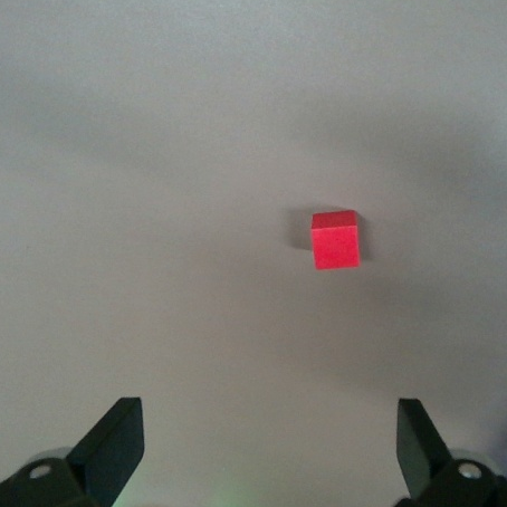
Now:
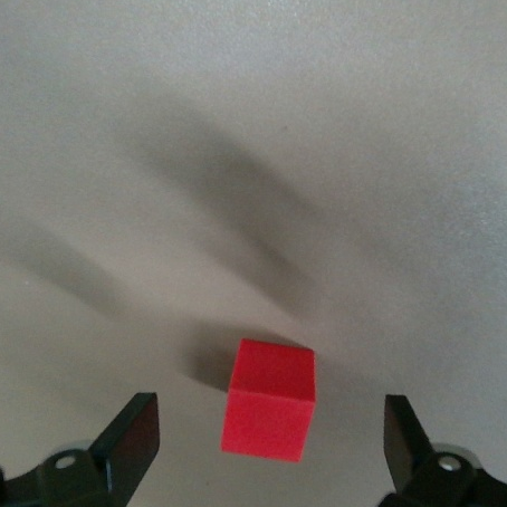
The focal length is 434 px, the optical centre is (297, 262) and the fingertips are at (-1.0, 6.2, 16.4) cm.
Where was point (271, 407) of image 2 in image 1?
[335, 235]
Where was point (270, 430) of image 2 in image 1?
[338, 250]
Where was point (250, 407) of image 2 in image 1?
[324, 238]
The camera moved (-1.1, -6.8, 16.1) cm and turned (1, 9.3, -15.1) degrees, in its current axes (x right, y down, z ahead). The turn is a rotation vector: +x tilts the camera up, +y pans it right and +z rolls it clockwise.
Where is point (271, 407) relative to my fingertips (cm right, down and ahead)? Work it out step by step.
Match in image 1: (335, 235)
Lens distortion: small
Without the rotation = (335, 235) rotated by (-1, -9.3, 15.1) degrees = (270, 244)
Parallax in y = 244 - 407 = -163 px
Pixels from centre = 244 - 262 = -18 px
Depth = (focal length * move down - pixels from centre * move ahead) / parallax = (434 * (-6.8) - (-18) * 16.1) / (-163) = (-2951.2 - (-289.8)) / (-163) = -2661.4 / (-163) = 16.3 cm
Right of the camera = (x - centre x) * depth / focal length = (271 - 297) * 16.3 / 434 = -1.0 cm
Down from the camera = (y - centre y) * depth / focal length = (407 - 262) * 16.3 / 434 = 5.4 cm
From the fingertips = (right, down, depth) - fingertips = (-1.0, 5.4, 16.3) - (-1.0, 6.2, 16.4) = (0.0, -0.8, -0.1) cm
If I closed now, would that point be between the fingertips? yes
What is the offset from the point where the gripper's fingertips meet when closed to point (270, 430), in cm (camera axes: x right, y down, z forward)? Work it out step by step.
Match in image 1: (338, 250)
Lens distortion: small
Without the rotation = (338, 250) rotated by (-1, -9.3, 15.1) degrees = (269, 259)
Parallax in y = 259 - 430 = -171 px
Pixels from centre = 259 - 262 = -3 px
Depth = (focal length * move down - pixels from centre * move ahead) / parallax = (434 * (-6.8) - (-3) * 16.1) / (-171) = (-2951.2 - (-48.3)) / (-171) = -2902.9 / (-171) = 17.0 cm
Right of the camera = (x - centre x) * depth / focal length = (270 - 297) * 17.0 / 434 = -1.1 cm
Down from the camera = (y - centre y) * depth / focal length = (430 - 262) * 17.0 / 434 = 6.6 cm
From the fingertips = (right, down, depth) - fingertips = (-1.1, 6.6, 17.0) - (-1.0, 6.2, 16.4) = (-0.1, 0.4, 0.6) cm
If I closed now, would that point be between the fingertips? maybe
